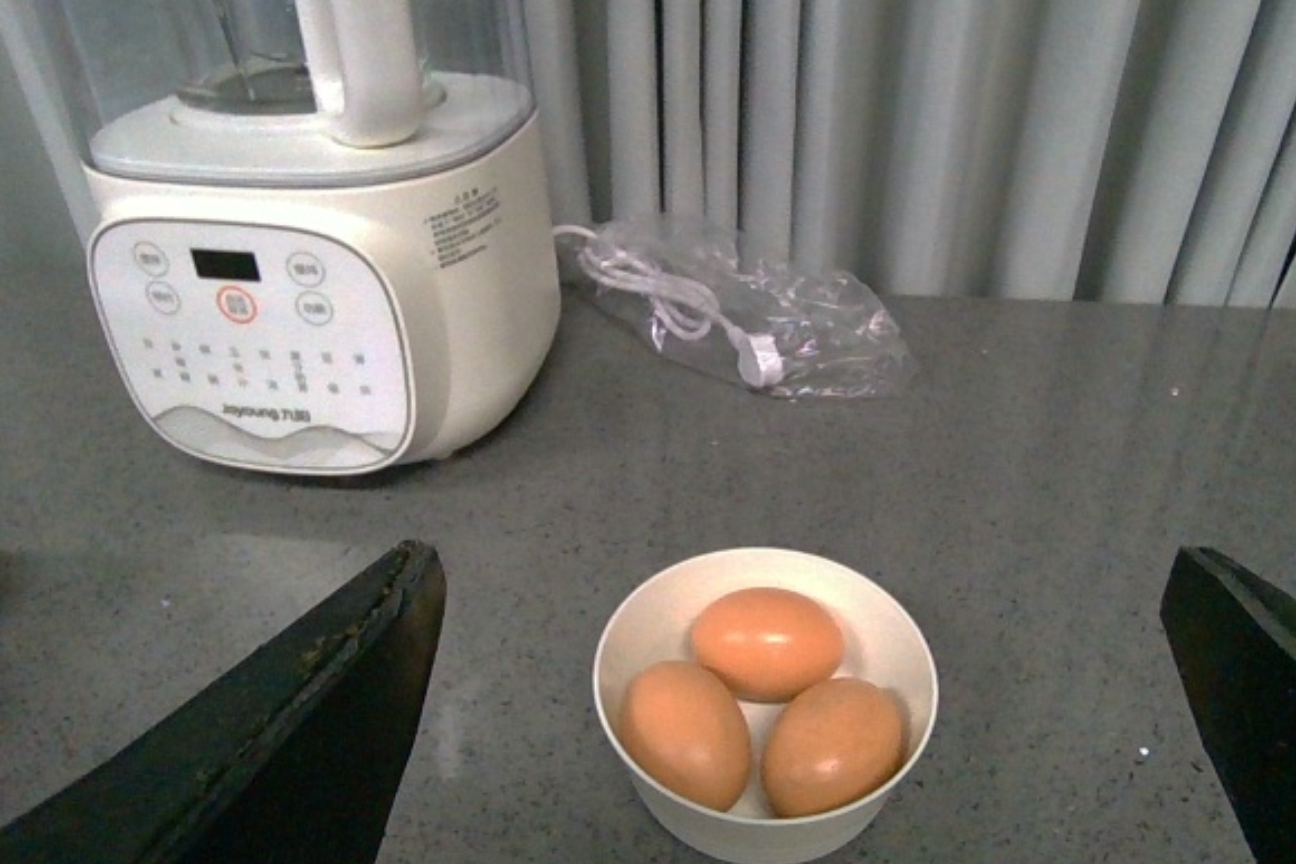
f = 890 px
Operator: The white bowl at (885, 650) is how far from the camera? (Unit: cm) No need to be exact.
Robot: 33 centimeters
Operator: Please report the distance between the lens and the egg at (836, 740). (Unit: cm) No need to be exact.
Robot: 28 centimeters
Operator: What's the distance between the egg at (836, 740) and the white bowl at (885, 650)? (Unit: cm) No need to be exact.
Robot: 6 centimeters
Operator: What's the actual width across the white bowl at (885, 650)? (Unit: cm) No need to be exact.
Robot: 12 centimeters
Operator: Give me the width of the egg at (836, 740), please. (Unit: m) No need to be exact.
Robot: 0.05 meters
